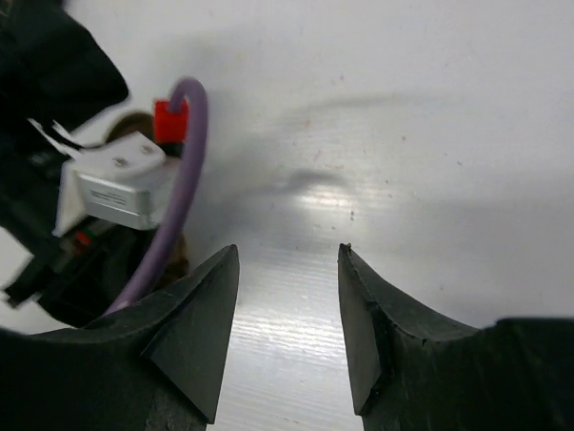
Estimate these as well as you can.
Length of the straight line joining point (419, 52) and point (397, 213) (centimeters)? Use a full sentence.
Going straight from point (419, 52) to point (397, 213) covers 11.2 centimeters.
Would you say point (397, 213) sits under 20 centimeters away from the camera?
Nope.
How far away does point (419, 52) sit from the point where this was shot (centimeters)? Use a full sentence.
In camera coordinates, point (419, 52) has a depth of 25.3 centimeters.
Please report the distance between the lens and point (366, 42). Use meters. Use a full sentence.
Seen from the camera, point (366, 42) lies at a depth of 0.270 meters.
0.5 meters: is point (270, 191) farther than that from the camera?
Nope.
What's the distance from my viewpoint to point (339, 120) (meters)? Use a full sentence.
Looking through the camera, point (339, 120) is about 0.272 meters away.
